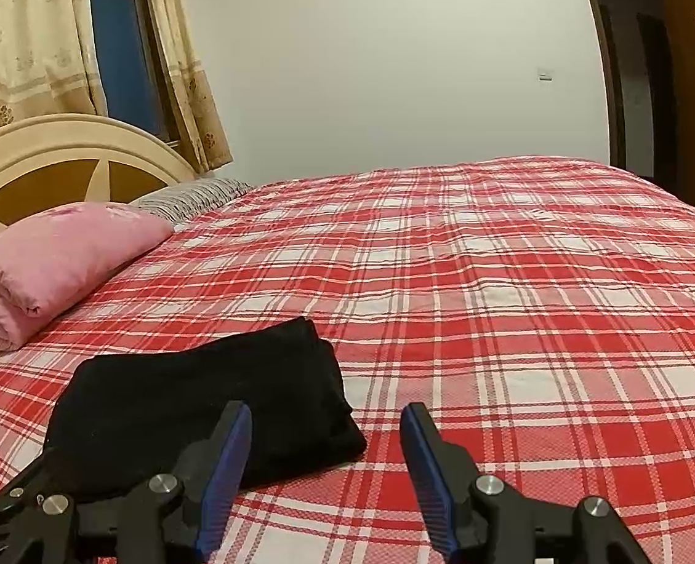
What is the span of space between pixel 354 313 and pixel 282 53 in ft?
6.783

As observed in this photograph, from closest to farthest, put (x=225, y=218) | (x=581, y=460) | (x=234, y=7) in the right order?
1. (x=581, y=460)
2. (x=225, y=218)
3. (x=234, y=7)

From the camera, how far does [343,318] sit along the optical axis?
45.8 centimetres

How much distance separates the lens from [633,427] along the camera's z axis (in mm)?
216

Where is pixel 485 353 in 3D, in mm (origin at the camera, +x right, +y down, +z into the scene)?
(134, 67, 344)

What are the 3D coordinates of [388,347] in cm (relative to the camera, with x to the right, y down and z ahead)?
(4.3, 6.8, 38.9)

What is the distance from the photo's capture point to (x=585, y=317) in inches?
14.15

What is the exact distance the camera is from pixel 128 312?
574 millimetres

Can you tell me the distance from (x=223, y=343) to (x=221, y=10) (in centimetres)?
241.3

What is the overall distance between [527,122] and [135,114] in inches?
85.09

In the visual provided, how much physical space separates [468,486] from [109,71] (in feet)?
6.391

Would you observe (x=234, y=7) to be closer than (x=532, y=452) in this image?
No

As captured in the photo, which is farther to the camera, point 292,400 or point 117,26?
point 117,26

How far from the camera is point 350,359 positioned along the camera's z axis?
0.378 metres

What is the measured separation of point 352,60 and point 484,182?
1386 mm

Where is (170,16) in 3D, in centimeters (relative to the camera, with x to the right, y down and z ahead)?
(-90.4, -145.2, 149.1)

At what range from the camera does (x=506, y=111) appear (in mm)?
1962

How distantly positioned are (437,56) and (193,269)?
1938 mm

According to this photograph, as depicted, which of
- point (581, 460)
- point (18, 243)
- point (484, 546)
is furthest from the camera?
point (18, 243)

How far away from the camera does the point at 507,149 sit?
203.9 centimetres

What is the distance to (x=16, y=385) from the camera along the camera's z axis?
1.302 ft

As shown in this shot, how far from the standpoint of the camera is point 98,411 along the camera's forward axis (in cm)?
27.2

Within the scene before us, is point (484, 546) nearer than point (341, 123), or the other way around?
point (484, 546)
